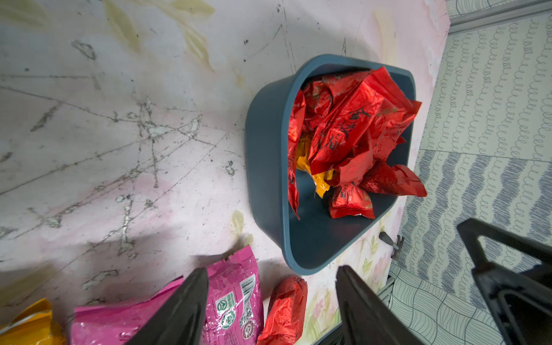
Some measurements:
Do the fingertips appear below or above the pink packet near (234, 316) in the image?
above
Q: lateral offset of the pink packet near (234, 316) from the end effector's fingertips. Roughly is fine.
left by 0.03 meters
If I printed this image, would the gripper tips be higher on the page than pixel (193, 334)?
yes
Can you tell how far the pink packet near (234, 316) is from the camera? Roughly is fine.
0.17 meters
